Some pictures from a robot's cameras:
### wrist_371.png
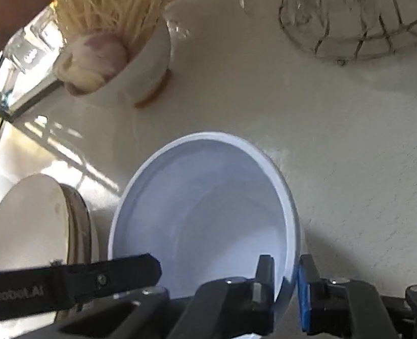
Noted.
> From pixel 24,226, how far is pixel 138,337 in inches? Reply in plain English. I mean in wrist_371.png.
The straight-line distance between pixel 24,226 and pixel 138,337 is 12.6 in.
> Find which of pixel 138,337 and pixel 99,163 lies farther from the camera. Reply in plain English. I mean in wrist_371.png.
Depth comparison of pixel 138,337 and pixel 99,163: the farther is pixel 99,163.
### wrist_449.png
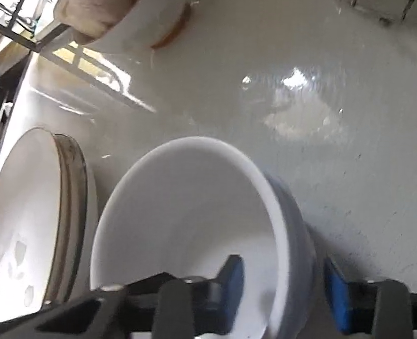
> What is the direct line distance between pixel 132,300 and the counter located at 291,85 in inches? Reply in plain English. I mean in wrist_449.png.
The distance separating pixel 132,300 and the counter located at 291,85 is roughly 6.7 in.
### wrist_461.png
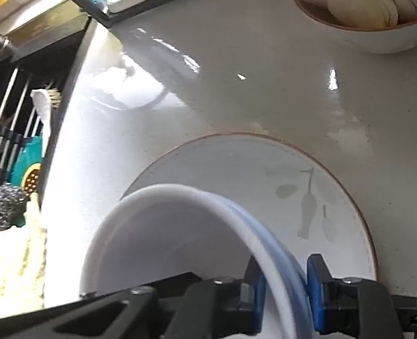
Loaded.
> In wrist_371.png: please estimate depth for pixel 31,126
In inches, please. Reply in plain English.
The distance between the lens and pixel 31,126 is 20.4 in.
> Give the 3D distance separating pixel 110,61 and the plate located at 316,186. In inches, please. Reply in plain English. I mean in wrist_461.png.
The direct distance between pixel 110,61 and the plate located at 316,186 works out to 12.3 in.
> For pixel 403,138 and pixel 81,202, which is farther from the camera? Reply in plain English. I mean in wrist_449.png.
Between pixel 403,138 and pixel 81,202, the greater distance from the camera belongs to pixel 81,202.
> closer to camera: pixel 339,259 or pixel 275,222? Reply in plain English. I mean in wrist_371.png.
Of pixel 339,259 and pixel 275,222, the shallower in depth is pixel 275,222.
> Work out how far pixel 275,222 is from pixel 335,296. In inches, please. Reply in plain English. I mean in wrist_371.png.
A straight line from pixel 275,222 to pixel 335,296 would be 3.3 in long.
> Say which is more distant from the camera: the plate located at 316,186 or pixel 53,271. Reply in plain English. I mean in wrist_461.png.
When the plate located at 316,186 and pixel 53,271 are compared by camera distance, the farther is pixel 53,271.
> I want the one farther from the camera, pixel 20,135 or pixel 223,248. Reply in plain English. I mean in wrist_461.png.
Of the pair pixel 20,135 and pixel 223,248, the one farther out is pixel 20,135.
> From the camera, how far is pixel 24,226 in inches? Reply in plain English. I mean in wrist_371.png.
Pixel 24,226 lies at roughly 13.5 in from the camera.
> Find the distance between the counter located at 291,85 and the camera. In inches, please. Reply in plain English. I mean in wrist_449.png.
The counter located at 291,85 has a depth from the camera of 8.8 in.
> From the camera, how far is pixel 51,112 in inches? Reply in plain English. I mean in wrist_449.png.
The camera is separated from pixel 51,112 by 17.2 in.
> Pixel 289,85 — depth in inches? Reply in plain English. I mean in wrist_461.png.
The camera sees pixel 289,85 at a depth of 10.9 in.
